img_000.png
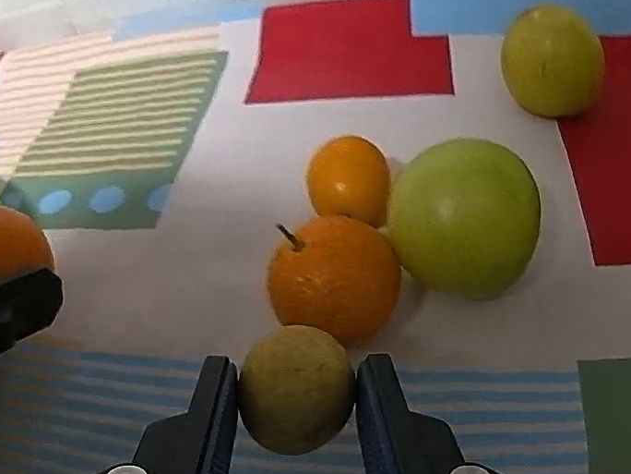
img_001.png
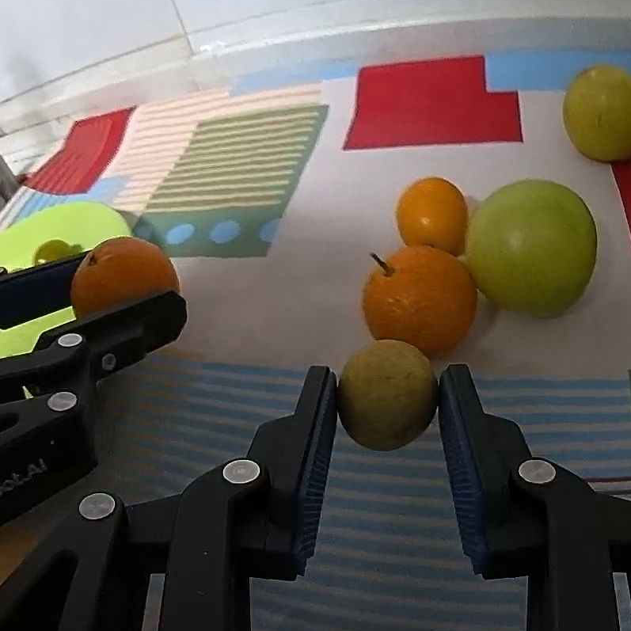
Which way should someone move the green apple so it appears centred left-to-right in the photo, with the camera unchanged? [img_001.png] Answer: left
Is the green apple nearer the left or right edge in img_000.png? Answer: right
